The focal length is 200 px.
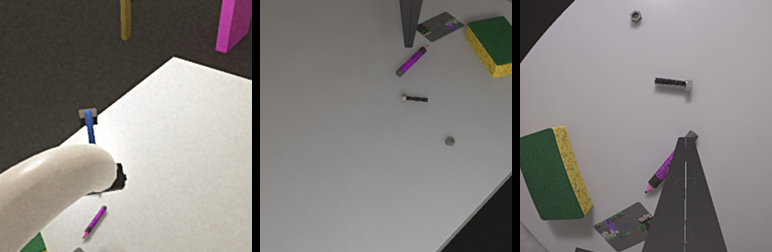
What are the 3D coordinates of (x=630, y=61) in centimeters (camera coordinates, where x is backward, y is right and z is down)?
(-22.9, -1.9, -7.5)

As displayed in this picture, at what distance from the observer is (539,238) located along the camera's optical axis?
0.944 feet

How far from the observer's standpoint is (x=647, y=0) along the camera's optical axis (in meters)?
0.22

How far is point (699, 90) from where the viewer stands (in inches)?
8.63

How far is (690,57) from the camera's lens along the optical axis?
0.22 m

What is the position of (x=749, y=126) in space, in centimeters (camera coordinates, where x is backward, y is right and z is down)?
(-21.3, 11.9, 0.3)

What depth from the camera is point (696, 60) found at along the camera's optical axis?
21.6 cm

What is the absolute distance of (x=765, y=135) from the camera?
0.21m

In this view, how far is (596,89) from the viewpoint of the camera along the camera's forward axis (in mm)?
240

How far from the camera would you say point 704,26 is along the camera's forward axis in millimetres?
210

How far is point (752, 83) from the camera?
0.21 m

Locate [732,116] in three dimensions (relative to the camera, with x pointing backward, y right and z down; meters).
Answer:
(-0.215, 0.098, -0.009)
